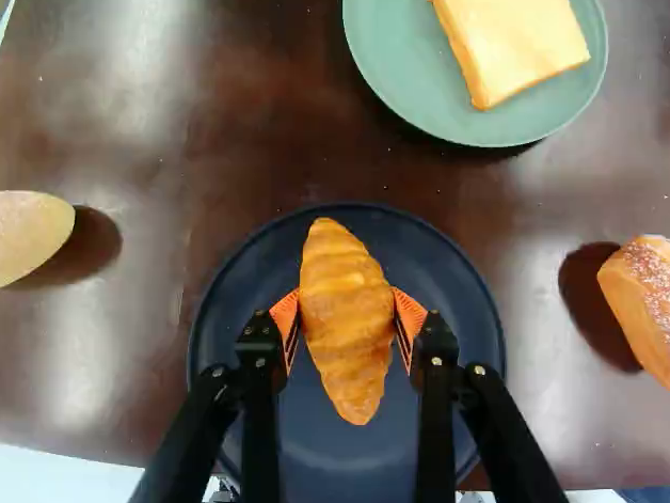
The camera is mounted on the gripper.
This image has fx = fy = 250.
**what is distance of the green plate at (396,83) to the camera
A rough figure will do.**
24 centimeters

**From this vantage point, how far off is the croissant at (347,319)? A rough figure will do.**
16 centimeters

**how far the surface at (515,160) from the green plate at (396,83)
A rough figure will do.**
13 centimeters

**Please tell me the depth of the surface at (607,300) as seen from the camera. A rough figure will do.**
22 centimeters

